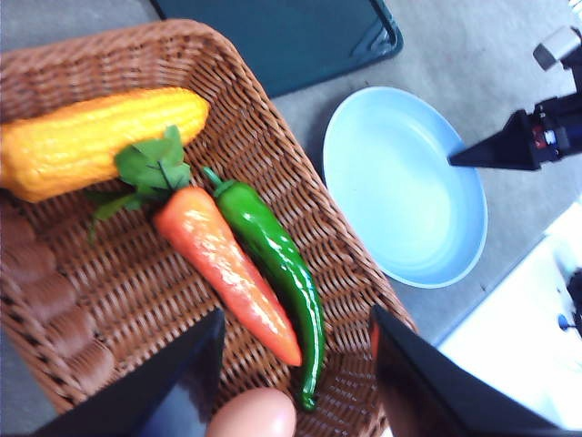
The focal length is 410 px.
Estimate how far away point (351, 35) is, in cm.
45.0
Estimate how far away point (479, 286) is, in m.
0.433
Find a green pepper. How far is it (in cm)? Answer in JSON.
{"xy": [271, 248], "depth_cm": 28.9}
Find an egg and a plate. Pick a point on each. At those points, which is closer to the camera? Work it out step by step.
Egg: at (261, 411), depth ≈ 24.6 cm
Plate: at (415, 208), depth ≈ 42.2 cm
Comparison: 24.6 < 42.2
Closer to the camera: egg
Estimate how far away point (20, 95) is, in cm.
21.8
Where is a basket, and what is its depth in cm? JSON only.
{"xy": [89, 309], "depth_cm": 25.0}
